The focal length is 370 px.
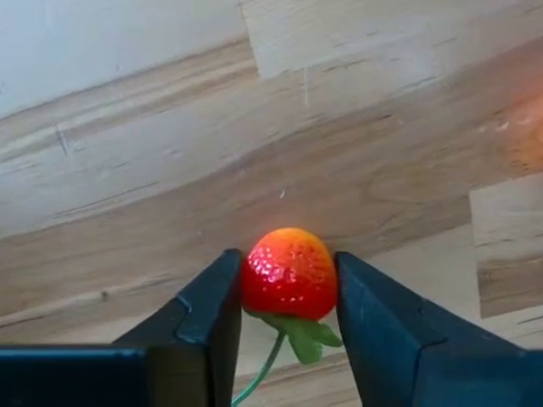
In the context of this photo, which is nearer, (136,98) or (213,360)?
(213,360)

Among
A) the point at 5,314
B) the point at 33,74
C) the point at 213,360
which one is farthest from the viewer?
the point at 5,314

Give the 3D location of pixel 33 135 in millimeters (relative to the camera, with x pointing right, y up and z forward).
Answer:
(-61, 17, 90)

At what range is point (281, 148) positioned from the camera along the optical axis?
9.5cm

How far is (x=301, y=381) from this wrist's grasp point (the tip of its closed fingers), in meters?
0.042

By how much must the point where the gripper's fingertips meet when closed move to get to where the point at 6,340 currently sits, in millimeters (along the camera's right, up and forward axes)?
(-89, -24, 1)

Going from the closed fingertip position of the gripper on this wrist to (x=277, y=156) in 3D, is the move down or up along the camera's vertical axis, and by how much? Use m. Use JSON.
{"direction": "up", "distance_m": 0.032}

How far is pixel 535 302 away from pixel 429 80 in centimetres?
7.8

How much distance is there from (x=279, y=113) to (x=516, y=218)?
7.3cm

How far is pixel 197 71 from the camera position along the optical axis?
88 millimetres

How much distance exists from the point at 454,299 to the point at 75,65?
0.124 metres

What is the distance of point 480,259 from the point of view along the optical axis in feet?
0.360

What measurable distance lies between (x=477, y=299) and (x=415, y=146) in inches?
2.12

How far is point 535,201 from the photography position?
0.104 m

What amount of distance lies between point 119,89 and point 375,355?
0.084m

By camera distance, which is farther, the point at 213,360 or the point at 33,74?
the point at 33,74

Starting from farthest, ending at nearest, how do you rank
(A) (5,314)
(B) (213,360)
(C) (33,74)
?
(A) (5,314)
(C) (33,74)
(B) (213,360)

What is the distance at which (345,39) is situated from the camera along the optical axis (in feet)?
0.286

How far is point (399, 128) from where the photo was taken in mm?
95

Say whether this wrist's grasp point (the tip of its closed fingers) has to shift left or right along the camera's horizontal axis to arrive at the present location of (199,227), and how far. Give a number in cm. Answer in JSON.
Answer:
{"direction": "left", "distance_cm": 2.4}

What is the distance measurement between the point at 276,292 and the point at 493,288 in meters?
0.069

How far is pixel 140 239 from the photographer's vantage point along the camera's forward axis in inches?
3.99

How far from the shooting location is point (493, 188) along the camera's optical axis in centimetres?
10.2

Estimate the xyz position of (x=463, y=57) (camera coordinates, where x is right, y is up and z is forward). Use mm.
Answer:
(46, 35, 90)

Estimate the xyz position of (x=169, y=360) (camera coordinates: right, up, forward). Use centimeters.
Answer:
(-1.2, -1.8, 4.1)

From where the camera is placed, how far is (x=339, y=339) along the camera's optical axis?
0.363 feet
